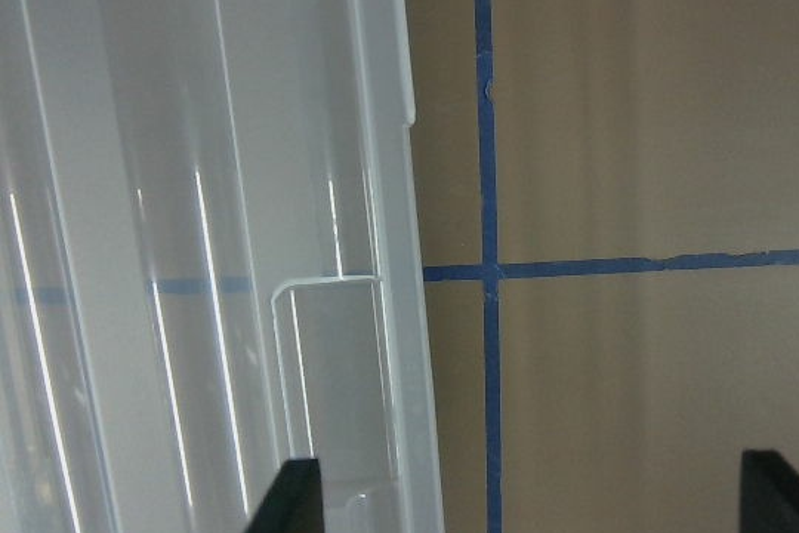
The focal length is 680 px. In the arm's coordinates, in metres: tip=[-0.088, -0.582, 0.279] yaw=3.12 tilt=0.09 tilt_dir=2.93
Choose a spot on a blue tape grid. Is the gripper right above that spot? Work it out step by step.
Blue tape grid: pixel (489, 273)
Going straight down, the gripper lands at: (458, 266)
Error right in the image ≈ 0.019 m
Error up in the image ≈ -0.005 m
Image right, in the arm's axes = (cos(yaw), sin(yaw)) = (cos(3.12), sin(3.12)) = (-1.000, 0.022)
Image up, in the arm's axes = (-sin(yaw), cos(yaw)) = (-0.022, -1.000)
Move = error right × image right + error up × image up = 0.019 × (-1.000, 0.022) + (-0.005) × (-0.022, -1.000) = (-0.019, 0.005) m
Target = tip + move = (-0.088, -0.582) + (-0.019, 0.005) = (-0.107, -0.577) m
Length of the move = √((-0.019)² + 0.005²) = 0.01965 m
Lined up (within 0.02 m)? 0.01965 < 0.02, so yes
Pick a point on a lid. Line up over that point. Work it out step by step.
Lid: pixel (212, 302)
Going straight down, the gripper lands at: (458, 266)
Error right in the image ≈ -0.154 m
Error up in the image ≈ -0.017 m
Image right, in the arm's axes = (cos(yaw), sin(yaw)) = (cos(3.12), sin(3.12)) = (-1.000, 0.022)
Image up, in the arm's axes = (-sin(yaw), cos(yaw)) = (-0.022, -1.000)
Move = error right × image right + error up × image up = -0.154 × (-1.000, 0.022) + (-0.017) × (-0.022, -1.000) = (0.154, 0.014) m
Target = tip + move = (-0.088, -0.582) + (0.154, 0.014) = (0.066, -0.568) m
Length of the move = √(0.154² + 0.014²) = 0.155 m
Lined up already (within 0.02 m)? 0.155 ≥ 0.02, so no
